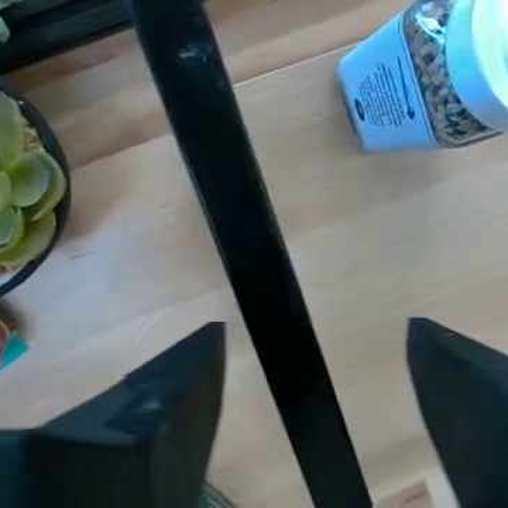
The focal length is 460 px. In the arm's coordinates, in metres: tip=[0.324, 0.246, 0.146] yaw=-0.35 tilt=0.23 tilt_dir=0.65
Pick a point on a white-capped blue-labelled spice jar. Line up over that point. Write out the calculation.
White-capped blue-labelled spice jar: pixel (493, 71)
Where the gripper would land: (264, 265)
Offset right in the image ≈ 0.039 m
Offset up in the image ≈ 0.061 m
Image right, in the arm's axes = (cos(yaw), sin(yaw)) = (cos(-0.35), sin(-0.35)) = (0.939, -0.343)
Image up, in the arm's axes = (-sin(yaw), cos(yaw)) = (0.343, 0.939)
Move = offset right × image right + offset up × image up = 0.039 × (0.939, -0.343) + 0.061 × (0.343, 0.939) = (0.058, 0.044) m
Goal = tip + move = (0.324, 0.246) + (0.058, 0.044) = (0.382, 0.290) m
Length of the move = √(0.058² + 0.044²) = 0.073 m
Lined up to begin with (within 0.02 m)? 0.073 ≥ 0.02, so no
